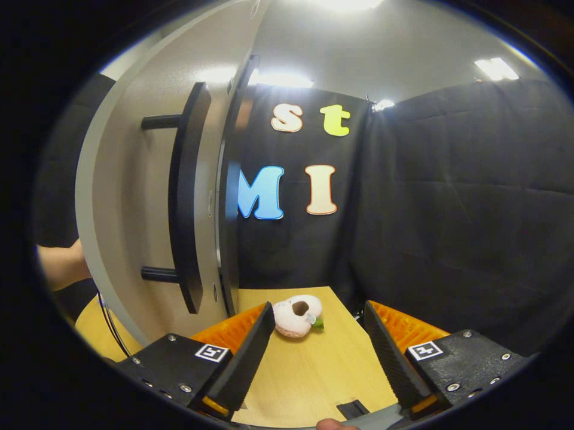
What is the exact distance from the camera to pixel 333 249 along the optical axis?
88.5cm

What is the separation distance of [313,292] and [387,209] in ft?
1.74

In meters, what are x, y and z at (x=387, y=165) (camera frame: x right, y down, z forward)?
(0.480, -0.281, 0.813)

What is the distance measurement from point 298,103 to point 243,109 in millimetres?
727

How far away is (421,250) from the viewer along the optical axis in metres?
0.59

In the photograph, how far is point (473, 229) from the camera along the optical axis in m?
0.41

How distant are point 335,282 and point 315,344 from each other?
506 mm

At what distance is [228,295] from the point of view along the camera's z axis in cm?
40.3

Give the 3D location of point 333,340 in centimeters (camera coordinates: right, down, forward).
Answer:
(11.9, 42.3, 43.8)

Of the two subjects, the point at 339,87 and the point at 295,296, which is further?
the point at 339,87

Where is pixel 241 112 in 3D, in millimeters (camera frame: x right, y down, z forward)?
(-119, -274, 387)

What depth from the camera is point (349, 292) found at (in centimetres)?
88.8

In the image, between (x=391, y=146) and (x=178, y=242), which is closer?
(x=178, y=242)

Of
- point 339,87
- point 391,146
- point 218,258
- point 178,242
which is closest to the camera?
point 178,242

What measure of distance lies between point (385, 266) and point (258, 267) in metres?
0.57

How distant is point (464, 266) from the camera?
413mm

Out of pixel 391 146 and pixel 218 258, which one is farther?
pixel 391 146

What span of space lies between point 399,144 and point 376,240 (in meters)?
0.55

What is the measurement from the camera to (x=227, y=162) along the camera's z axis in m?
0.36

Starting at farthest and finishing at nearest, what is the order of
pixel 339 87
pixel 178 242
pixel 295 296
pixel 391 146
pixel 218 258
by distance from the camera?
1. pixel 339 87
2. pixel 391 146
3. pixel 295 296
4. pixel 218 258
5. pixel 178 242

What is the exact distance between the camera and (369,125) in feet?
3.15

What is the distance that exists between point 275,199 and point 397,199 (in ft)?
1.79

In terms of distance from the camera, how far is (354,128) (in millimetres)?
977
